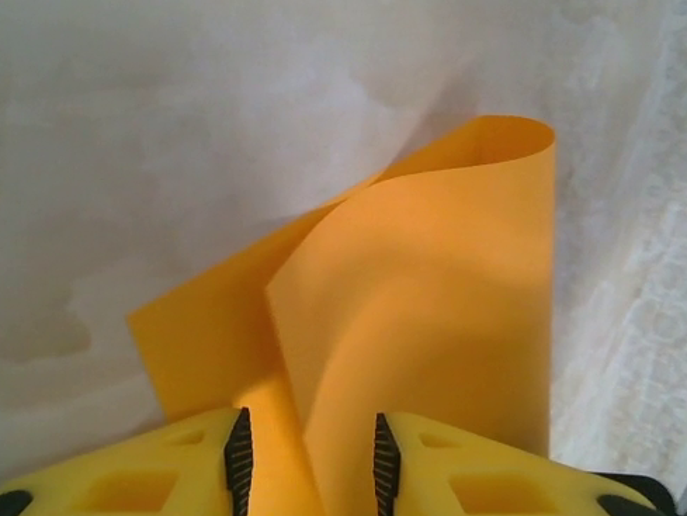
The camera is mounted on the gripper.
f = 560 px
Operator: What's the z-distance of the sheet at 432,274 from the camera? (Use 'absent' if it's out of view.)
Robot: 5in
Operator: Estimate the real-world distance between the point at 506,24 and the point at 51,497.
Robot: 5in
